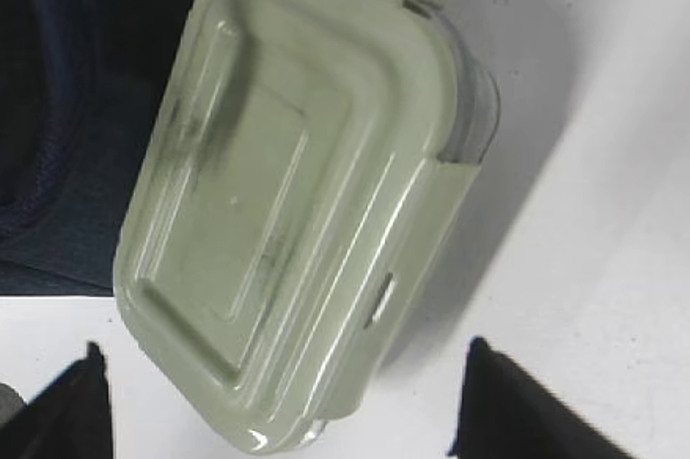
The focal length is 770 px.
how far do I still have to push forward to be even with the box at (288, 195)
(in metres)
0.104 m from the fingertips.
